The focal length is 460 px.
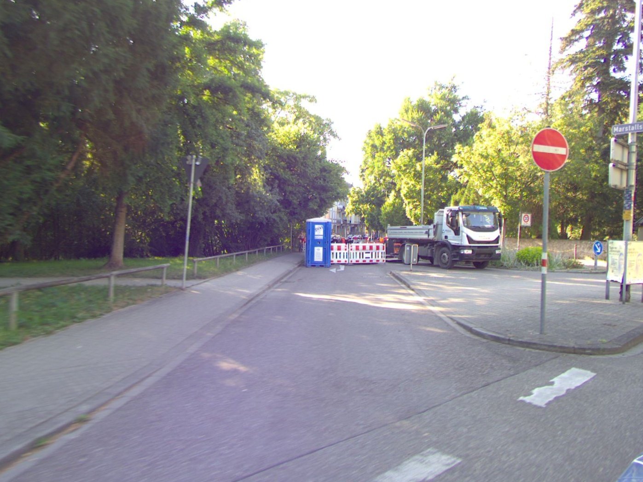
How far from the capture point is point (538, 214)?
35664 millimetres

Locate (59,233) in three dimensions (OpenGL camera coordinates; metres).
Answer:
(-14.31, 0.40, -23.77)

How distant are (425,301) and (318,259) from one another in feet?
39.5

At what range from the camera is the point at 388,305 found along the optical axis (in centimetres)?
962

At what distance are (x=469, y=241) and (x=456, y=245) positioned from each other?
63cm

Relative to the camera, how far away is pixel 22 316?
581 centimetres

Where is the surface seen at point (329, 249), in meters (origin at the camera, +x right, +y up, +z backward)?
(0.35, -0.39, -21.85)

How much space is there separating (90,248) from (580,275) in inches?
1008

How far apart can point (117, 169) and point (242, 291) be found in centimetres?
402

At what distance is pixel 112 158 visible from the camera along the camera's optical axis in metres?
9.35

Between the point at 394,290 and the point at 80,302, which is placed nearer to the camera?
the point at 80,302

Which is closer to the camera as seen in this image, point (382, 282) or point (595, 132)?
point (382, 282)

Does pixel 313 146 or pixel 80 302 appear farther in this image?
pixel 313 146

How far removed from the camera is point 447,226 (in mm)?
21588

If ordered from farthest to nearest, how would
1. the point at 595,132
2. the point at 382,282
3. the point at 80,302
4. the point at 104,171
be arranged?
the point at 595,132, the point at 382,282, the point at 104,171, the point at 80,302

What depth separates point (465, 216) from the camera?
74.6 feet

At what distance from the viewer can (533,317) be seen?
25.7 feet

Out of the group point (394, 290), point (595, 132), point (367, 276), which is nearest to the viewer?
point (394, 290)

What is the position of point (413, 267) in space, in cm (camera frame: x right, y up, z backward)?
(371, -103, -1913)

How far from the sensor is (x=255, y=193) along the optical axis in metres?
22.7

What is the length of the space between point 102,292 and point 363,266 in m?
13.7

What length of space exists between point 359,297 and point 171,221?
19.7 m

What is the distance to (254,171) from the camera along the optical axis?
28.0m
